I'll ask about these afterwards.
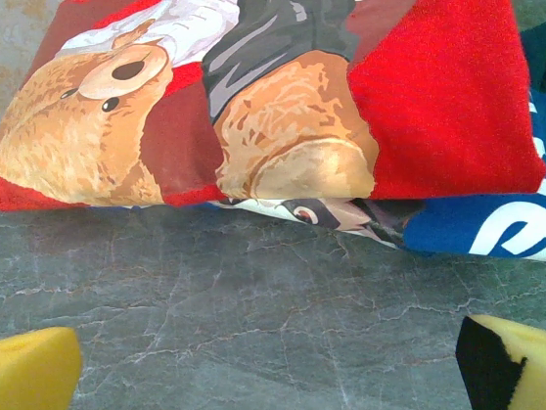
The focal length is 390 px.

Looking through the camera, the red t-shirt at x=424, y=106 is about 11.7 cm away.
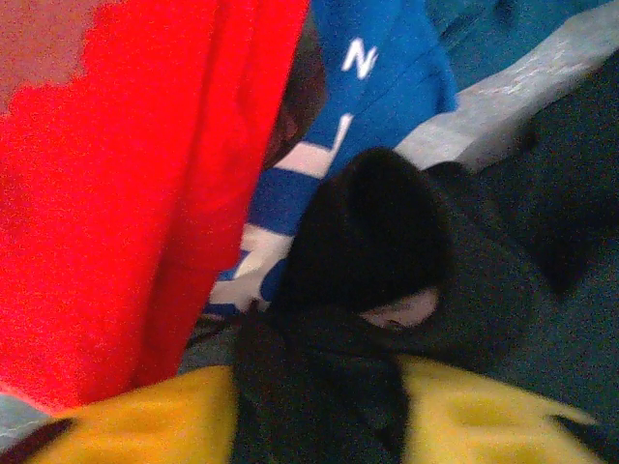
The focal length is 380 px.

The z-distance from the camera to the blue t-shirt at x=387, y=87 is 10.8 cm.
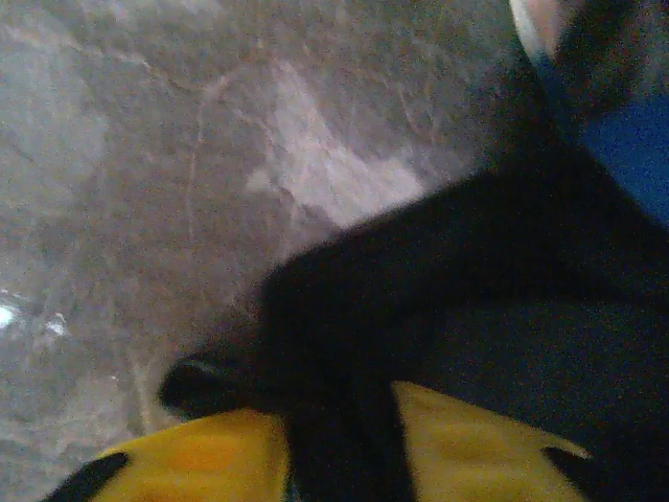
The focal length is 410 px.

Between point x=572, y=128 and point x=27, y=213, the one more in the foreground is point x=27, y=213.
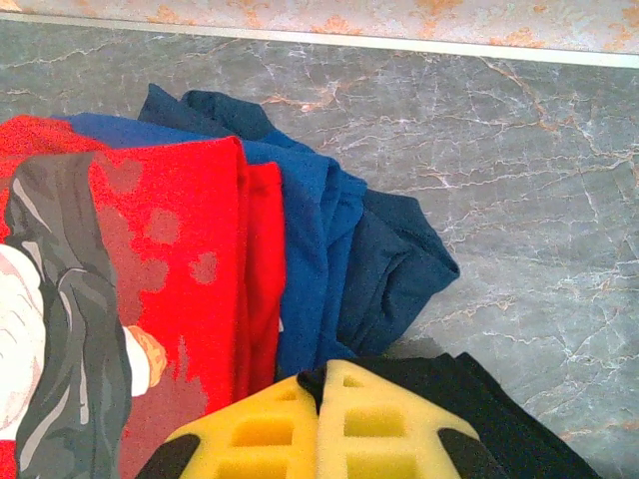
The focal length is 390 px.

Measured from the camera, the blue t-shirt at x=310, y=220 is 21.1 cm away.
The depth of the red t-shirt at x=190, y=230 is 18.4 cm.
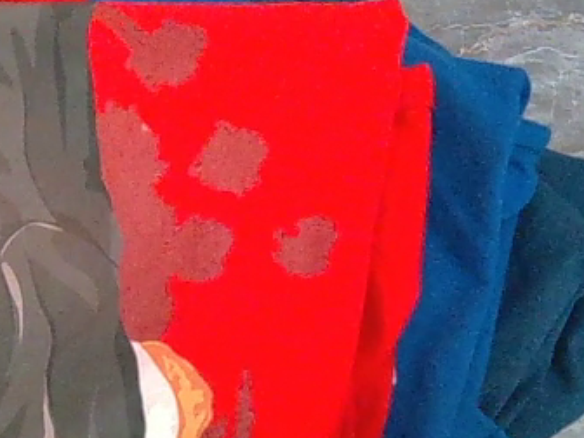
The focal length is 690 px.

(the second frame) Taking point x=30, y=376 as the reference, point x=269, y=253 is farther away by 2.8 cm.
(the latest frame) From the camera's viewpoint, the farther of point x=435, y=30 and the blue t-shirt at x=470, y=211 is point x=435, y=30.
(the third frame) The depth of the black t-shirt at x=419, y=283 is 8.6 cm.
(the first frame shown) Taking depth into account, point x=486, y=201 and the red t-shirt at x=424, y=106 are 4.9 cm apart.
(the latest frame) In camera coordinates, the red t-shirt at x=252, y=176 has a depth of 17.1 cm.
